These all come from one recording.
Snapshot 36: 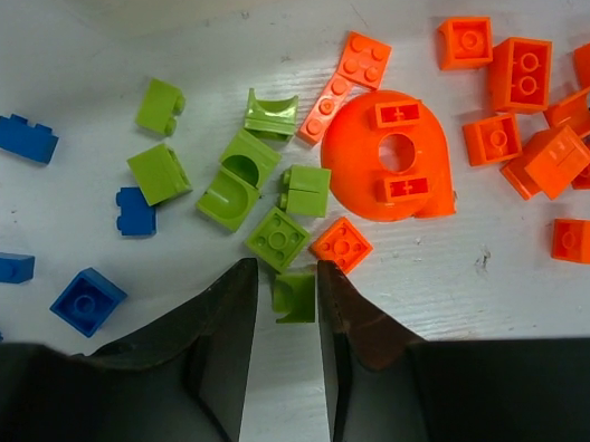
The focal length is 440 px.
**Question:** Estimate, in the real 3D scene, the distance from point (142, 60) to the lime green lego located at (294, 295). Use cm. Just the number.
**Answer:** 9.4

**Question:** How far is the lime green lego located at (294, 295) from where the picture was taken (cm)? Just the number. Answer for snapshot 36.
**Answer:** 14.8

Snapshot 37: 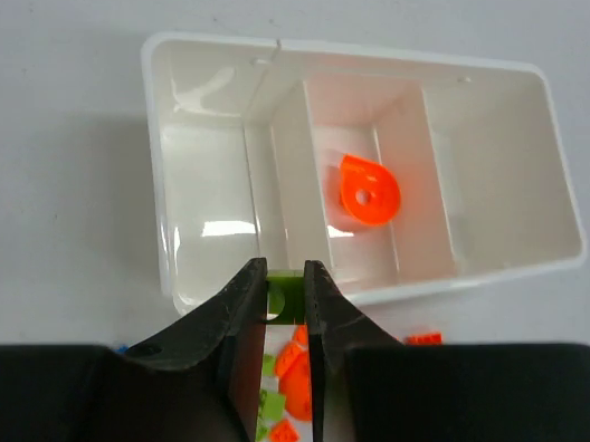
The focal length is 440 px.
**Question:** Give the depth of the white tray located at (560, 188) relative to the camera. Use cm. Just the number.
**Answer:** 29.0

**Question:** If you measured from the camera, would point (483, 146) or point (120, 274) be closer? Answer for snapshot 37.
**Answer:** point (120, 274)

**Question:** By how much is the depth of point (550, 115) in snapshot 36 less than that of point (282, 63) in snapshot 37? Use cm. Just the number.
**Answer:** 8.3

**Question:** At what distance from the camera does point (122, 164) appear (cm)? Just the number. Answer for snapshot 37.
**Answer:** 28.1

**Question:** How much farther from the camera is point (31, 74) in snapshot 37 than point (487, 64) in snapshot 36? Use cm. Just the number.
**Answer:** 11.8

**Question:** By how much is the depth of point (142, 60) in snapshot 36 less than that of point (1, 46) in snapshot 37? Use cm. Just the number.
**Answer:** 12.2

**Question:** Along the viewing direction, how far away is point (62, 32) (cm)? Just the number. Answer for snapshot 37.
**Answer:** 28.3

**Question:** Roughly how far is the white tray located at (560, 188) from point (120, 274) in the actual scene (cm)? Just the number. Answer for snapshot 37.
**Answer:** 29.3

